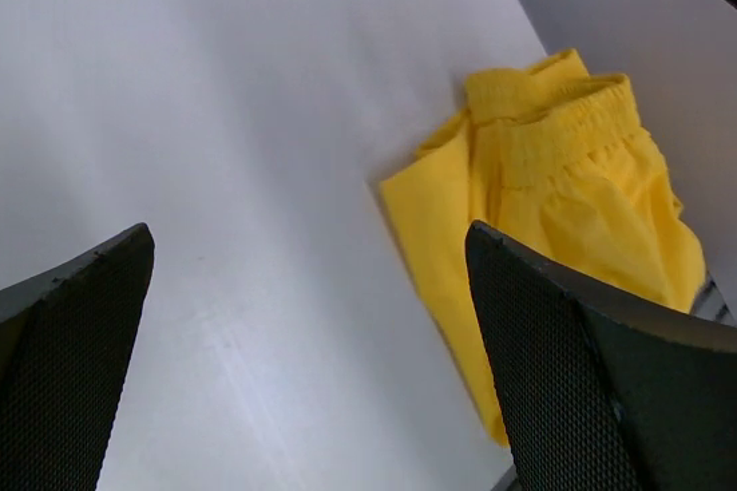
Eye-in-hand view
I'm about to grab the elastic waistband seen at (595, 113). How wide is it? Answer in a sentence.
To fit around the elastic waistband seen at (595, 113), the fingers should spread 0.046 m.
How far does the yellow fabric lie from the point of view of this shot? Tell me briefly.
The yellow fabric sits 0.393 m from the camera.
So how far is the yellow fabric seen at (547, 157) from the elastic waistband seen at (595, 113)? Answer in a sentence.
distance from the yellow fabric seen at (547, 157) to the elastic waistband seen at (595, 113) is roughly 0.056 m
